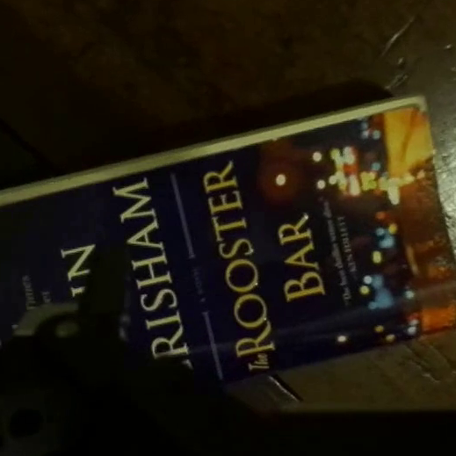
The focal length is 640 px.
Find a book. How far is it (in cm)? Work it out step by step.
Location: (223, 238)
Edges: (190, 146), (245, 377)
Apparent size = √((245 − 190)² + (377 − 146)²) = 237 px
Real size ≈ 9.9 cm
Depth = focal length × real size ÷ apparent size = 640 × 9.9 ÷ 237 = 26.7 cm
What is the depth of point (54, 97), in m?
0.279
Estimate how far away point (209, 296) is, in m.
0.264
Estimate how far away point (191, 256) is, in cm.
26.2
